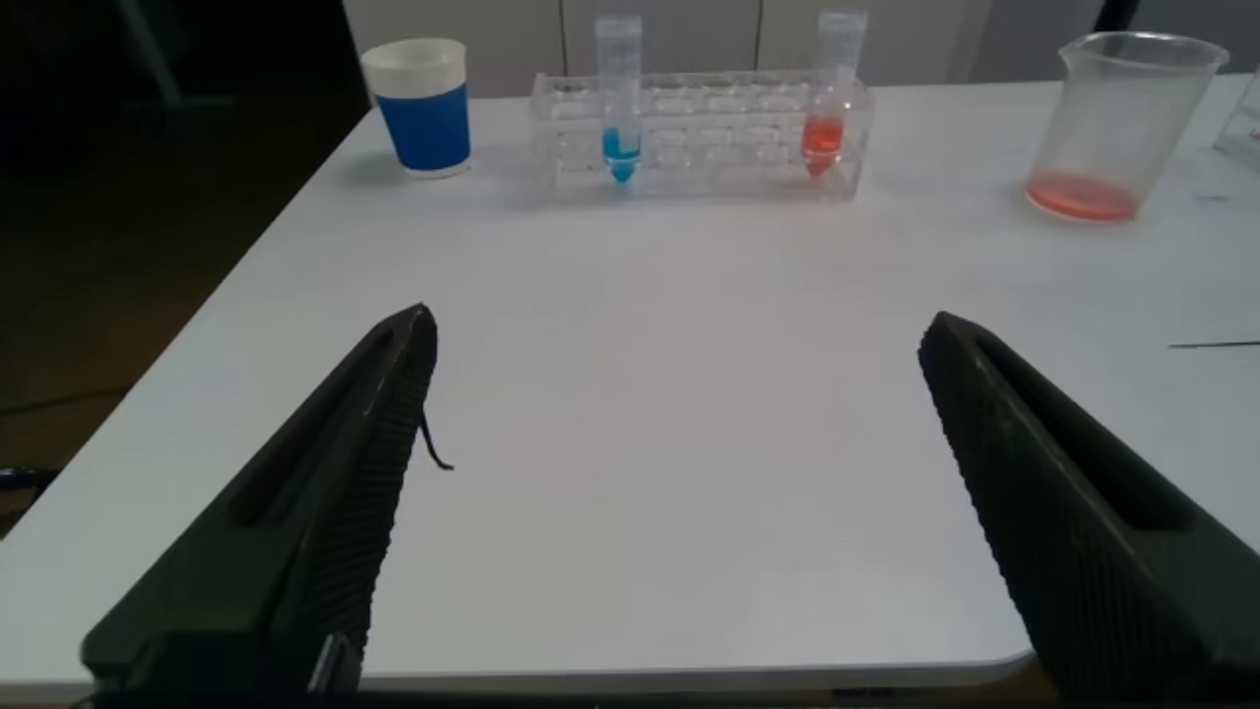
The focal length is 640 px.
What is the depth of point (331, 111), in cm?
282.5
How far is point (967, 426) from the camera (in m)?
0.10
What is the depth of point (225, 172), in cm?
240.0
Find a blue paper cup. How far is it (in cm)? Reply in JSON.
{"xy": [414, 67], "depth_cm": 45.6}
